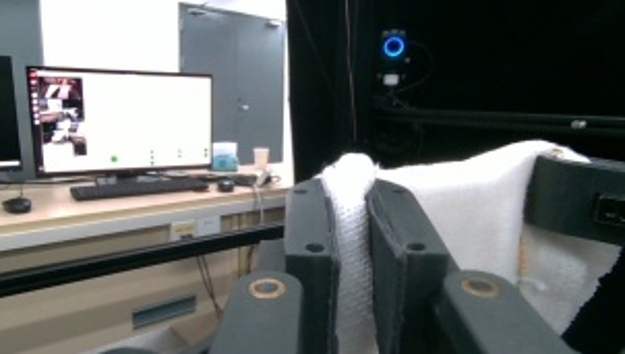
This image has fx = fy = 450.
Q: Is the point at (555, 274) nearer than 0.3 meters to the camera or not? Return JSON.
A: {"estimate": true}
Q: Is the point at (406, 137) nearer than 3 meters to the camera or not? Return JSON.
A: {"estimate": true}
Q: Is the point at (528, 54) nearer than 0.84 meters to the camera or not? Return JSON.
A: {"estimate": false}
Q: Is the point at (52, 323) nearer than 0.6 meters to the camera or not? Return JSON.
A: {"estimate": false}
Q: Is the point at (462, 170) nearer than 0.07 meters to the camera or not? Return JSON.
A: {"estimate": false}
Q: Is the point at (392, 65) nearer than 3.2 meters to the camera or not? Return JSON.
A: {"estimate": true}
